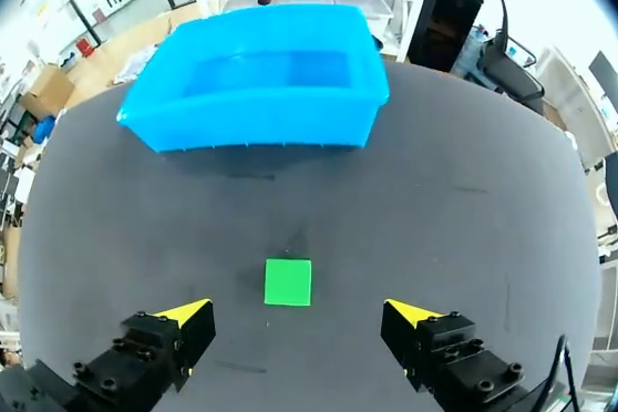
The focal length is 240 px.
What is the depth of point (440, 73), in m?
0.230
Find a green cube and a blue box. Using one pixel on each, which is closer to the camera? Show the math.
Green cube: pixel (289, 280), depth: about 14.3 cm
Blue box: pixel (256, 74), depth: about 22.4 cm
Depths: 14.3 < 22.4
Closer: green cube
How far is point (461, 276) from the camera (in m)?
0.165
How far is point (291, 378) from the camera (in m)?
0.149
